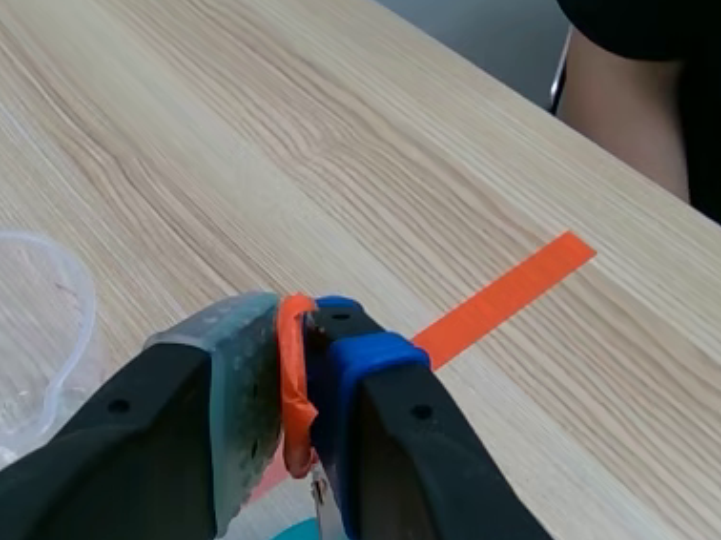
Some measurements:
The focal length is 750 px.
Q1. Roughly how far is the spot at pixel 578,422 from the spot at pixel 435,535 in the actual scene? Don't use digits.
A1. Twenty-six centimetres

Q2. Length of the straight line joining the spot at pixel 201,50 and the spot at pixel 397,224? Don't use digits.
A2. Twenty centimetres

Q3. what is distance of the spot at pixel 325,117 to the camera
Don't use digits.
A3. Forty-five centimetres

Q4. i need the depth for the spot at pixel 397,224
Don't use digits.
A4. Thirty-nine centimetres

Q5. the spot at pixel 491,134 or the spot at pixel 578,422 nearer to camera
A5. The spot at pixel 578,422

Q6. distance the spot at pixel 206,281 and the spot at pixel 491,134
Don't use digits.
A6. Nineteen centimetres

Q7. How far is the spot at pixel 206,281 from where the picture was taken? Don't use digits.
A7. Thirty-seven centimetres

